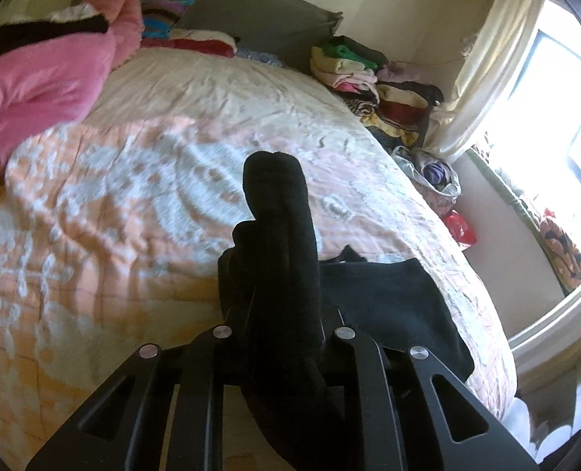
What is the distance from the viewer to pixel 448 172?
135.4 centimetres

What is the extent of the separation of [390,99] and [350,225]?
1446 mm

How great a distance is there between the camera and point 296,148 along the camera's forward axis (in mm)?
522

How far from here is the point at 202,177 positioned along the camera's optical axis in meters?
0.32

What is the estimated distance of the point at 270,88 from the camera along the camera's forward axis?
2.742 feet

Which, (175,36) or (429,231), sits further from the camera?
(175,36)

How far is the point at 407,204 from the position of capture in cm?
56.1

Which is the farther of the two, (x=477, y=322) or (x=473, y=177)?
(x=473, y=177)

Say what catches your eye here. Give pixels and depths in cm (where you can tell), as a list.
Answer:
- bulky pink fleece blanket (36, 78)
- rumpled peach-and-white patterned quilted cover (134, 223): 22.5 cm

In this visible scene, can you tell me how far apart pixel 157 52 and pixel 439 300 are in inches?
56.70

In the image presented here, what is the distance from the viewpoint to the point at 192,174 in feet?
1.04

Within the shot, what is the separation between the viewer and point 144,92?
18.48 inches

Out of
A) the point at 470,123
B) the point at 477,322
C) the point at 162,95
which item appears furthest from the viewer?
the point at 470,123

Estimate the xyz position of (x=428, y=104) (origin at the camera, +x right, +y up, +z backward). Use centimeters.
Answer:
(110.3, 102.5, -147.4)

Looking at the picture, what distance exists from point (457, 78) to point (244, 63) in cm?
165.3

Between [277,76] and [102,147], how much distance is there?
107.0cm

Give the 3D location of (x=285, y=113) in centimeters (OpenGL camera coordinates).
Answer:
(-1.2, 37.6, -67.7)

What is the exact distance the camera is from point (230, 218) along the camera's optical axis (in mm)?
292
